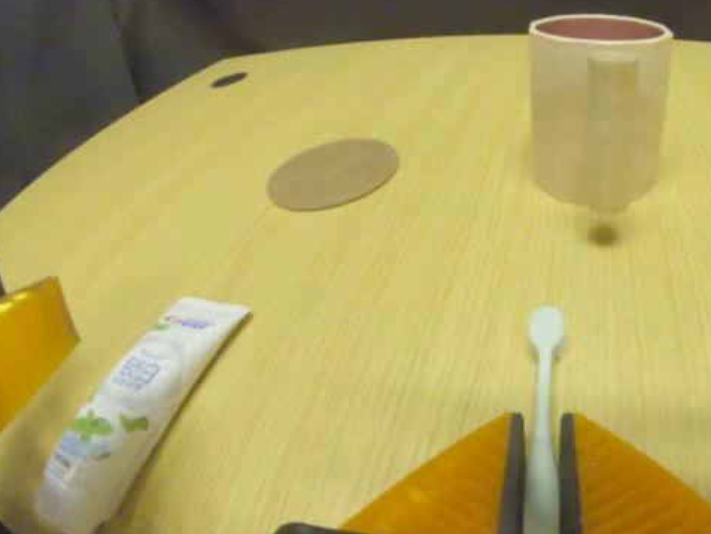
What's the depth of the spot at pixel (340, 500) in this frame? 14.7 centimetres
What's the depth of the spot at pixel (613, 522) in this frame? 7.9 centimetres
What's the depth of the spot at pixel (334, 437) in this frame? 16.8 centimetres
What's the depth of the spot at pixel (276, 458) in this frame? 16.7 centimetres
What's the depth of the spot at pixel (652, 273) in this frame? 18.1 centimetres
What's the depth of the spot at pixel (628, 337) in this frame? 16.2 centimetres
